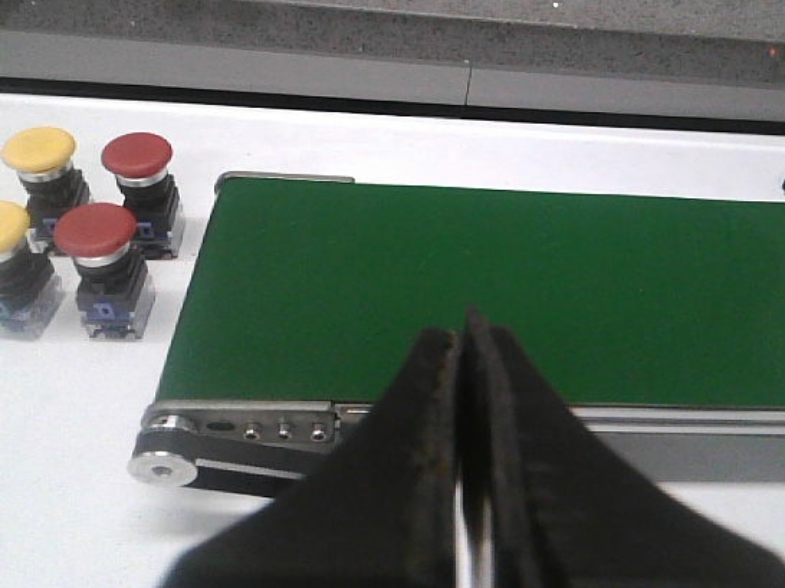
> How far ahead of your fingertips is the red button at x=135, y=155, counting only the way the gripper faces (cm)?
About 30.4 centimetres.
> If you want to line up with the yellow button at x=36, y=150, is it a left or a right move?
Should be left.
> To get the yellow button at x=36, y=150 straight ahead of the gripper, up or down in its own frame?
You'd move down.
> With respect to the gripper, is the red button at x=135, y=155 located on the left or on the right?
Should be left.
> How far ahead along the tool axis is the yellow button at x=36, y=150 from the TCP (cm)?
Close to 29.9 centimetres.
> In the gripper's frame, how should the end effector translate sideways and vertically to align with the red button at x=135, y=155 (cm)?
Shift 18.4 centimetres left and 4.1 centimetres down.
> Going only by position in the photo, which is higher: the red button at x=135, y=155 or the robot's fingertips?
The red button at x=135, y=155 is higher in the photo.
